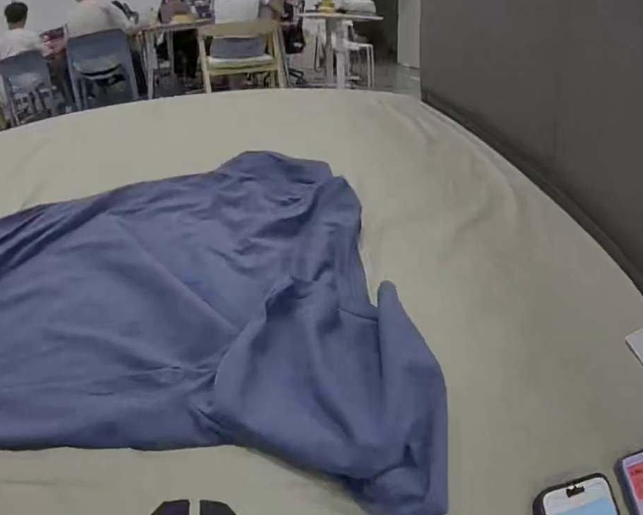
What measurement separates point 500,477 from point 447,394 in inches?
3.17

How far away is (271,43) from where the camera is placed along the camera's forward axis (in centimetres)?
268.1

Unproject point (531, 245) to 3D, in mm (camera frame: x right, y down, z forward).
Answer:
(303, -30, 539)

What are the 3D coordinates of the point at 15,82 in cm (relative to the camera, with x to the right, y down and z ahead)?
(-246.3, -172.1, 260.9)

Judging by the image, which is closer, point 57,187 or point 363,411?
point 363,411

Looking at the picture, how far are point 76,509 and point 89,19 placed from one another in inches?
127.94

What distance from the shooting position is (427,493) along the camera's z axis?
8.23 inches

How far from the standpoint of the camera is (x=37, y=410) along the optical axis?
237mm

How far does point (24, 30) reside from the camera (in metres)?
2.42

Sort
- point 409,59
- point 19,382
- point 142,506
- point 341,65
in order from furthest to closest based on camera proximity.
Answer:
1. point 409,59
2. point 341,65
3. point 19,382
4. point 142,506

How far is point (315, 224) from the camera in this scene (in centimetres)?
48.3

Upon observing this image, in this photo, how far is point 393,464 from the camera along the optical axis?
0.23 meters

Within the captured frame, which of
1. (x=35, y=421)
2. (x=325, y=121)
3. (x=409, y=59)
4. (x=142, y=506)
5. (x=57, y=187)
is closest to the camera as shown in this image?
(x=142, y=506)

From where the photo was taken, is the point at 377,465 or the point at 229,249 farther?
the point at 229,249

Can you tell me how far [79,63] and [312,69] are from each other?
9.432 feet

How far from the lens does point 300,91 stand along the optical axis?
124.0 cm

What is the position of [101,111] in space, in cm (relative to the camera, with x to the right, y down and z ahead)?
(-66.5, -51.1, 112.4)

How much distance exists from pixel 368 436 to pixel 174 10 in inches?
181.78

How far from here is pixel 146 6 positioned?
15.365 feet

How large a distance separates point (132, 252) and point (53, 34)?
3851 mm

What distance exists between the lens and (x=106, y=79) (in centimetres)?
279.1

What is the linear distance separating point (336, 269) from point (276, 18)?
2906 millimetres

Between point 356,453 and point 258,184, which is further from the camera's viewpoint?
point 258,184
